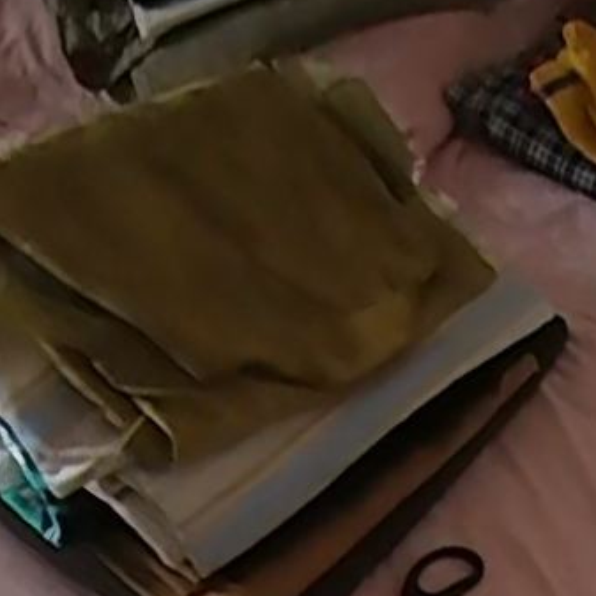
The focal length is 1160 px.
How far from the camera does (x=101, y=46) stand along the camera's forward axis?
2.696 ft

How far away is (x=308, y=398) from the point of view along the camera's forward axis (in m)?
0.53

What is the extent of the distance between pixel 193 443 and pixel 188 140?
0.534 feet

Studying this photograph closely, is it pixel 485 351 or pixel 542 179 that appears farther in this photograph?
pixel 542 179

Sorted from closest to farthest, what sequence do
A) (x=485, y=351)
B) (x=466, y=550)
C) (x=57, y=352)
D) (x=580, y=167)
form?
(x=57, y=352)
(x=466, y=550)
(x=485, y=351)
(x=580, y=167)

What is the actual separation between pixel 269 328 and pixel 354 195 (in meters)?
0.11

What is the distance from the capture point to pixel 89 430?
50.7cm

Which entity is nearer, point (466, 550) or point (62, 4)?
point (466, 550)

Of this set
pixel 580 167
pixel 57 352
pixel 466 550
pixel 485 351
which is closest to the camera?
pixel 57 352

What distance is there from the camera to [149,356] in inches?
19.91

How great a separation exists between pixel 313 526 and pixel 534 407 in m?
0.17

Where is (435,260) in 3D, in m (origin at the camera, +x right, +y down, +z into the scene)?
(0.072, -0.019, 0.605)

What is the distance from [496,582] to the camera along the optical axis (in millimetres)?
564

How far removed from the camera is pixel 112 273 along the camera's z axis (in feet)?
1.72

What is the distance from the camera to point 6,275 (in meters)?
0.52

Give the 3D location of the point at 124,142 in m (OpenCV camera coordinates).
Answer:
(-0.083, -0.074, 0.578)

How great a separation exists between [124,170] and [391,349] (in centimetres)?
15.3

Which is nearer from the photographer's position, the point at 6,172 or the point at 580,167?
the point at 6,172

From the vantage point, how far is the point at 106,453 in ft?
1.64

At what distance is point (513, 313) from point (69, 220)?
256 mm

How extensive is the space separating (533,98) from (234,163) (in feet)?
1.01

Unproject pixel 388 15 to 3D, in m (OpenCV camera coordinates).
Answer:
(0.066, -0.204, 0.854)

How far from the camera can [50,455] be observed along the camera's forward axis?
0.50 meters
